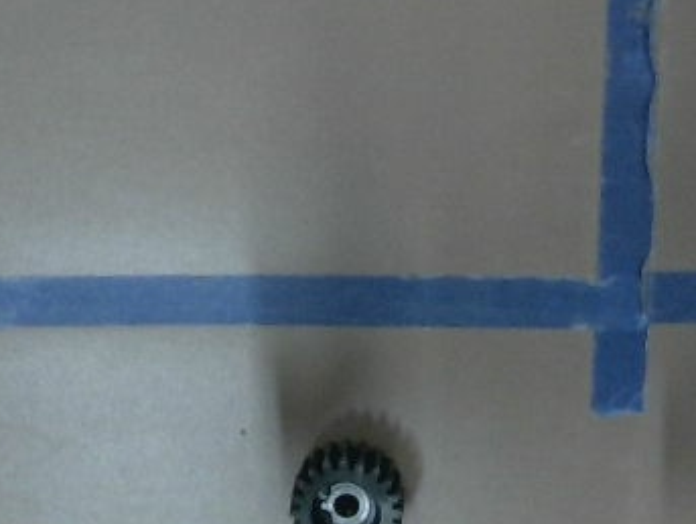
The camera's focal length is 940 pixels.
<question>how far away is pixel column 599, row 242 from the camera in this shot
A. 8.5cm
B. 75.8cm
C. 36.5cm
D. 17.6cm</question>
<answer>D</answer>
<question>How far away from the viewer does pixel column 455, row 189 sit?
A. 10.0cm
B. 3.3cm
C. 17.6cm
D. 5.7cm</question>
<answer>C</answer>
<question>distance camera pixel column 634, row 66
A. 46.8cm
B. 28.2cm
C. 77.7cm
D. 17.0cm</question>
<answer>D</answer>
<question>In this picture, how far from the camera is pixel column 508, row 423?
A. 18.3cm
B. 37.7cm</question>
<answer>A</answer>
